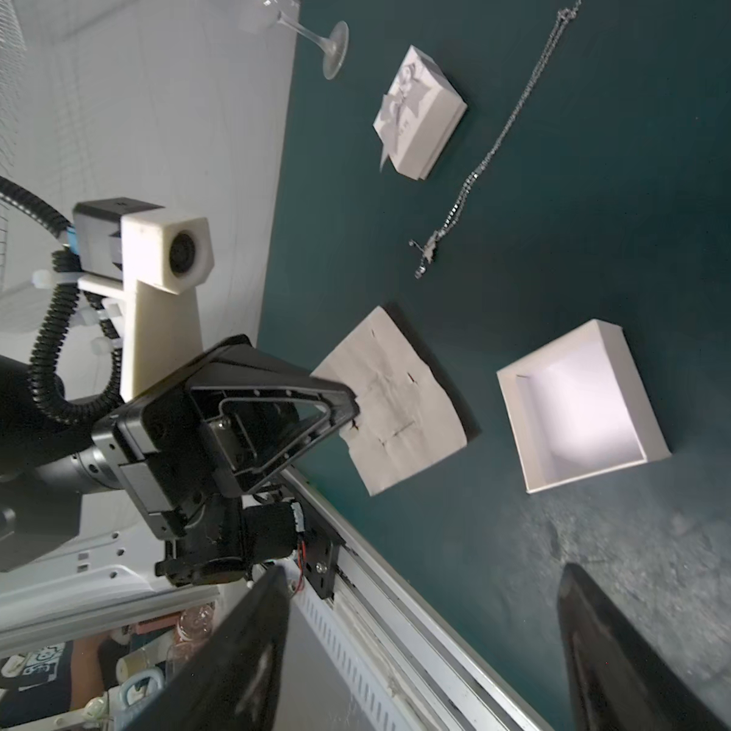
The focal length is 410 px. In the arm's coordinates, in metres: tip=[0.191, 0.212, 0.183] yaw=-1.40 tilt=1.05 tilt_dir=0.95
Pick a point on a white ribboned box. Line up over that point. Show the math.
White ribboned box: at (422, 108)
Going straight down, the gripper lands at: (688, 517)
Offset right in the picture ≈ -0.157 m
Offset up in the picture ≈ 0.300 m
Picture right, in the arm's axes = (cos(yaw), sin(yaw)) = (cos(-1.40), sin(-1.40)) = (0.170, -0.985)
Picture up, in the arm's axes = (-sin(yaw), cos(yaw)) = (0.985, 0.170)
Move = offset right × picture right + offset up × picture up = -0.157 × (0.170, -0.985) + 0.300 × (0.985, 0.170) = (0.269, 0.206) m
Goal = tip + move = (0.191, 0.212) + (0.269, 0.206) = (0.460, 0.418) m
Length of the move = √(0.269² + 0.206²) = 0.339 m
Lined up to begin with (within 0.02 m)? 0.339 ≥ 0.02, so no
